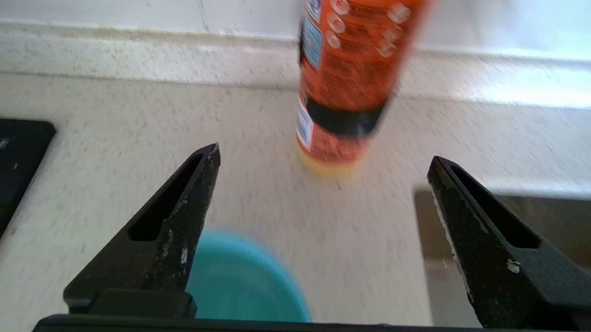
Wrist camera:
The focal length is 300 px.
**Question:** Looking at this photo, is the spot at [75, 176] farther from the camera than the orange plastic detergent bottle at [346, 87]?
(A) Yes
(B) No
**Answer:** (A) Yes

**Question:** Can you tell me whether the spot at [26, 210] or the spot at [392, 298] is closer to the camera?
(A) the spot at [26, 210]
(B) the spot at [392, 298]
**Answer:** (B) the spot at [392, 298]

**Question:** What distance is the spot at [194, 183] from the camera at?
(A) 96 millimeters
(B) 146 millimeters
(C) 63 millimeters
**Answer:** (A) 96 millimeters

**Question:** Give the depth of the spot at [74, 116] relative to the camera.
(A) 388 millimeters
(B) 252 millimeters
**Answer:** (B) 252 millimeters

